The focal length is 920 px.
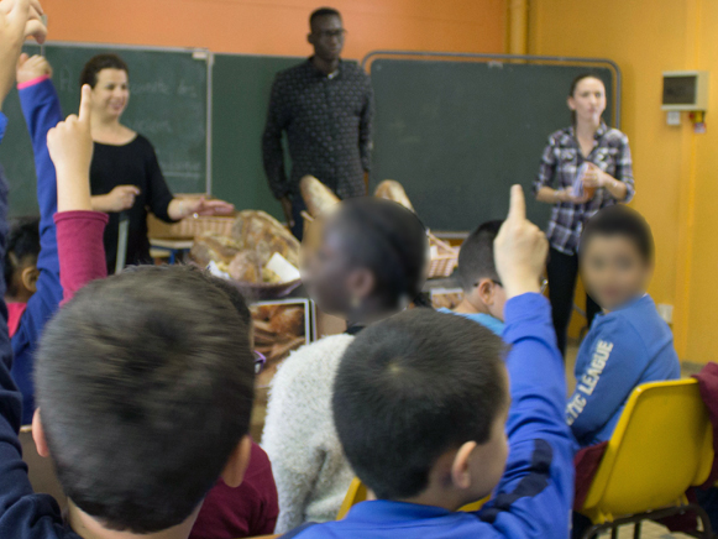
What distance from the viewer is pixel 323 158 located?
4873mm

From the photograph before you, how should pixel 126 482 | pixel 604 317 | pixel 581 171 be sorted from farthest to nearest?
pixel 581 171
pixel 604 317
pixel 126 482

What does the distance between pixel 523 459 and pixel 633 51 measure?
5602 mm

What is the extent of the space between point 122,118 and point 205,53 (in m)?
0.64

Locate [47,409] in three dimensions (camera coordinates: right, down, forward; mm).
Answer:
(-208, 94, 599)

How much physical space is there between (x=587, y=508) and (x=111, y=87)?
2.25 m

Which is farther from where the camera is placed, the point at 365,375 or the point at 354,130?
the point at 354,130

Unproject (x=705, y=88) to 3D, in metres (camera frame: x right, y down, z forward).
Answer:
(2.10, -1.10, 5.87)

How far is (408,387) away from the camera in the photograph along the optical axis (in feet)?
3.47

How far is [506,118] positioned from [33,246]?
14.2 ft

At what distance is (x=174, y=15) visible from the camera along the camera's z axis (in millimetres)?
5590

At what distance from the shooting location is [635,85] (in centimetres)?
630

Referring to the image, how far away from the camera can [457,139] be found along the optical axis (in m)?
6.15

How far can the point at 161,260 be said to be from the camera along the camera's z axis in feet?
16.1

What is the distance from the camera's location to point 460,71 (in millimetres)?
6119

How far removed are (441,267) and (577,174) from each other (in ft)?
10.2

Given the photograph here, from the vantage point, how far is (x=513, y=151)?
628cm

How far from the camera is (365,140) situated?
5.11 metres

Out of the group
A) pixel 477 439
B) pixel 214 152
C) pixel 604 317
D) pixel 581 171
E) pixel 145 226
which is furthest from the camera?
pixel 214 152

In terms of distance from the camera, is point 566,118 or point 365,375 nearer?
point 365,375

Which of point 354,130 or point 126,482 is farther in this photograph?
point 354,130

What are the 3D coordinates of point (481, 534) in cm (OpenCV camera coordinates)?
(14, 30, 106)

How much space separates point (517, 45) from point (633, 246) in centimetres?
547
